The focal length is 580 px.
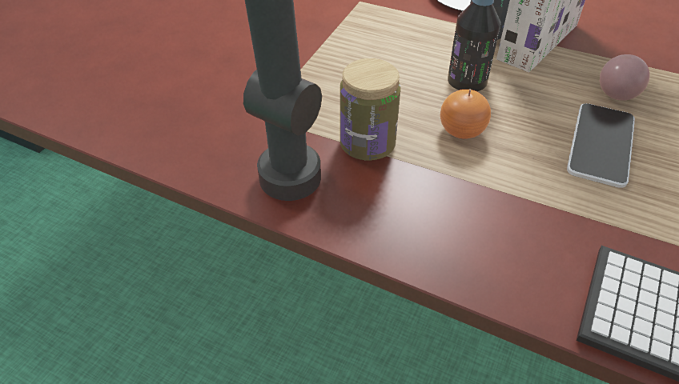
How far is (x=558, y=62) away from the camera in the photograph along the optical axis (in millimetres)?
936

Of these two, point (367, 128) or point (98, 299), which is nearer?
point (367, 128)

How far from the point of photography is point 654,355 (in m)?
0.567

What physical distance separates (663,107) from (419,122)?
1.200 ft

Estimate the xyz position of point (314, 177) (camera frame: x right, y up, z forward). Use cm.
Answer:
(-3.1, 1.8, 71.7)

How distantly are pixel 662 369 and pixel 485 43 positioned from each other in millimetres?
475

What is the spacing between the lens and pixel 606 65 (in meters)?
0.846

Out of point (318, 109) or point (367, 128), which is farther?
point (367, 128)

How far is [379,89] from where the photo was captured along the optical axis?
69.3cm

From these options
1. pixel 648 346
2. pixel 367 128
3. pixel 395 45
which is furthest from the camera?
pixel 395 45

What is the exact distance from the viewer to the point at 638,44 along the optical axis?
0.971 m

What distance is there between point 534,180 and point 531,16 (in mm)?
269

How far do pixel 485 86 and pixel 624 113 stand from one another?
0.200 m

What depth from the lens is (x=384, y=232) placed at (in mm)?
694

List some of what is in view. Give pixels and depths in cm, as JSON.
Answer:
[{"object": "jar", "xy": [369, 108], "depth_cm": 70.6}, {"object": "phone", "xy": [602, 146], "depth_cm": 78.5}, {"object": "ball", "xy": [624, 77], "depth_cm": 82.0}]

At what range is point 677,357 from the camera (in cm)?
56.3

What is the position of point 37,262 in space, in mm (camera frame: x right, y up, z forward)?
(-820, -192, 1562)

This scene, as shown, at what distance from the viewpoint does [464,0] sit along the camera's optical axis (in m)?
1.066
